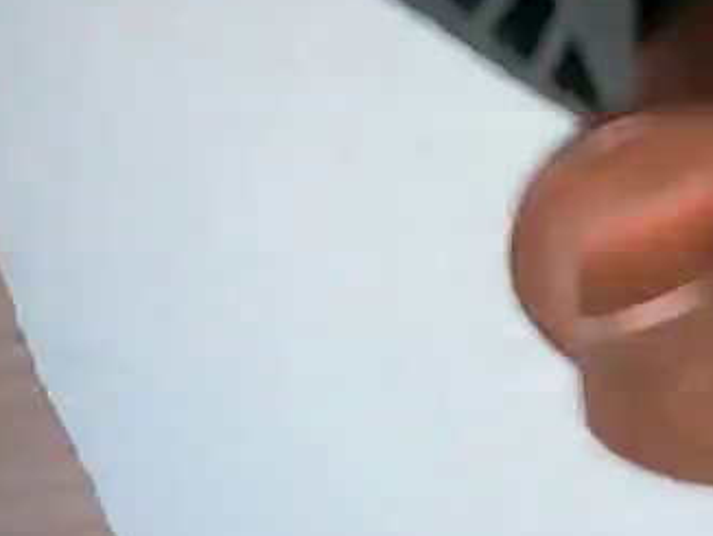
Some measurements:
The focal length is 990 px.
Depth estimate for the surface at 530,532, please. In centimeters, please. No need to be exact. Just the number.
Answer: 25
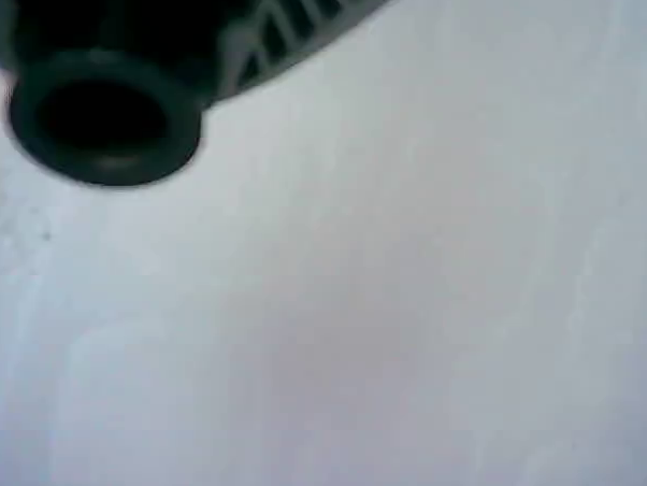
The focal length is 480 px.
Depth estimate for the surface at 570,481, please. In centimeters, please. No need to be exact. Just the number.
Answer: 25
